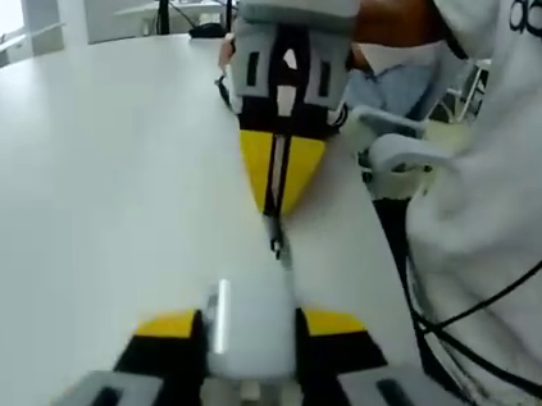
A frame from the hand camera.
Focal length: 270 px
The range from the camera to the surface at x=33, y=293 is 111 mm.
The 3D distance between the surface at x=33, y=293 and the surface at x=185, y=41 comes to 602 mm.
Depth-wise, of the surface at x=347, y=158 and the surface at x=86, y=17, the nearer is the surface at x=347, y=158.
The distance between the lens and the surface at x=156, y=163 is 207 mm.
